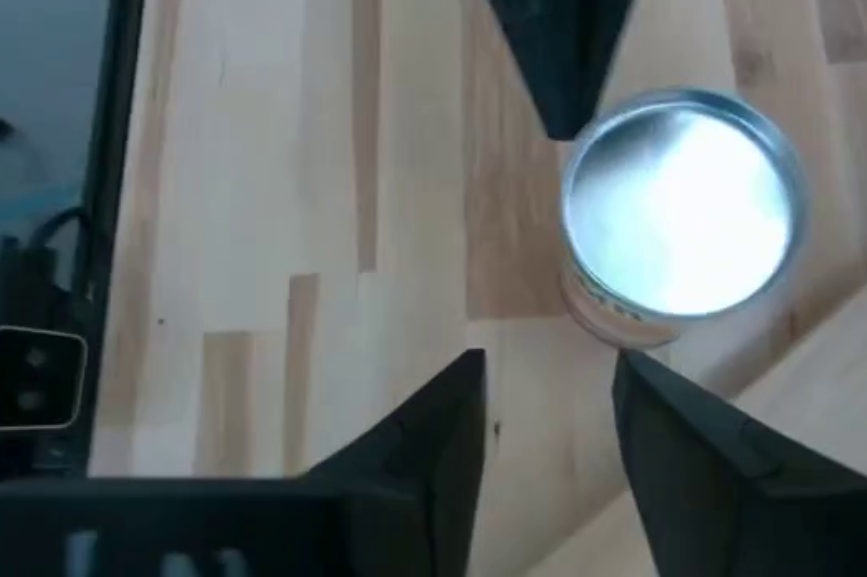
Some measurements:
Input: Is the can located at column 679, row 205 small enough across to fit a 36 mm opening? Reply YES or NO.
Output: NO.
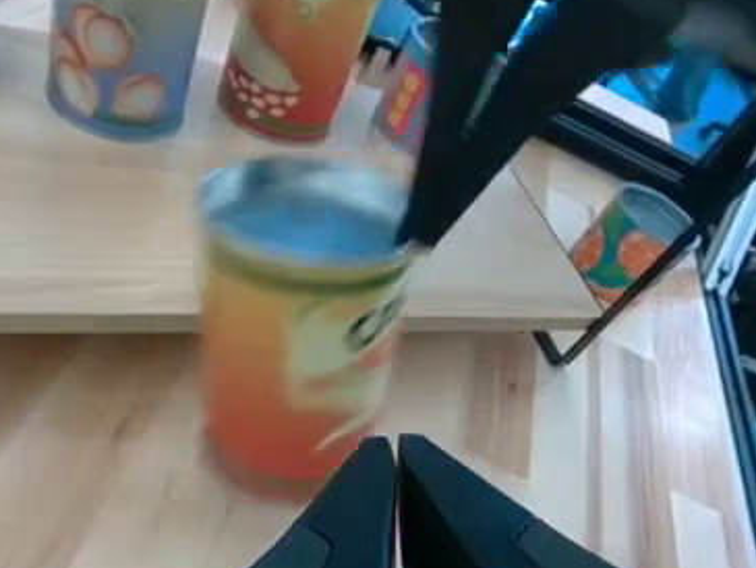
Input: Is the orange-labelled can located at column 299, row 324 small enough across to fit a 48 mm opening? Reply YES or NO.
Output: NO.
